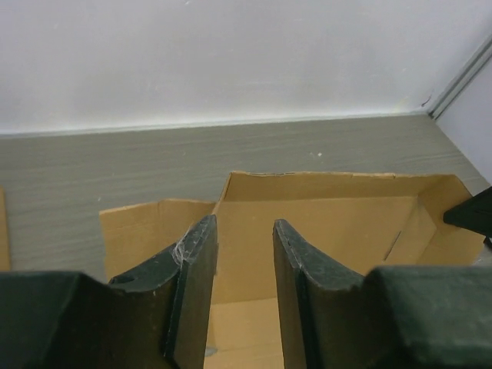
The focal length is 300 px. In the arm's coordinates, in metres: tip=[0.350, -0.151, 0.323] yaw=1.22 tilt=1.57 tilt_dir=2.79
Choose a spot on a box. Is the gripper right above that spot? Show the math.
Box: at (370, 221)
Where the gripper would land: (198, 348)
Offset right in the image ≈ 0.188 m
Offset up in the image ≈ 0.122 m
Image right, in the arm's axes = (cos(yaw), sin(yaw)) = (cos(1.22), sin(1.22)) = (0.344, 0.939)
Image up, in the arm's axes = (-sin(yaw), cos(yaw)) = (-0.939, 0.344)
Move = offset right × image right + offset up × image up = 0.188 × (0.344, 0.939) + 0.122 × (-0.939, 0.344) = (-0.050, 0.218) m
Target = tip + move = (0.350, -0.151) + (-0.050, 0.218) = (0.300, 0.067) m
Length of the move = √((-0.050)² + 0.218²) = 0.224 m
Lined up (within 0.02 m)? 0.224 ≥ 0.02, so no
